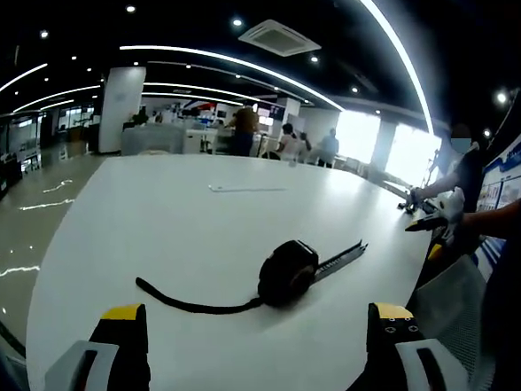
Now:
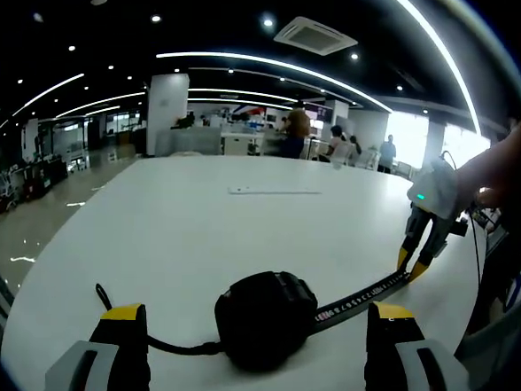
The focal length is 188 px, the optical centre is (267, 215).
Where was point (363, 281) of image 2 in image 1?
[333, 252]
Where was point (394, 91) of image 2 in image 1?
[348, 92]
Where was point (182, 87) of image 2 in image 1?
[138, 81]
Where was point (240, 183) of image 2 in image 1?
[217, 182]
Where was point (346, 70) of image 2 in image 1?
[304, 71]
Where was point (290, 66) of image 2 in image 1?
[249, 64]
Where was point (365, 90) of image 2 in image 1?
[320, 90]
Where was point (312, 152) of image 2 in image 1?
[261, 148]
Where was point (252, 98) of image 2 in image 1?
[205, 94]
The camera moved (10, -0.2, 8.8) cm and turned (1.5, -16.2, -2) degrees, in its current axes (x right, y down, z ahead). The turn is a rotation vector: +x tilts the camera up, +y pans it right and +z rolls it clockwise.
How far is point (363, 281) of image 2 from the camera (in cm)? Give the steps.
Match in image 1: (333, 252)
Lens distortion: too large to triangulate
Depth ≈ 25.2 cm
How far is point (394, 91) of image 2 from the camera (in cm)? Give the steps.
Match in image 1: (348, 92)
Lens distortion: too large to triangulate
Depth ≈ 350.5 cm
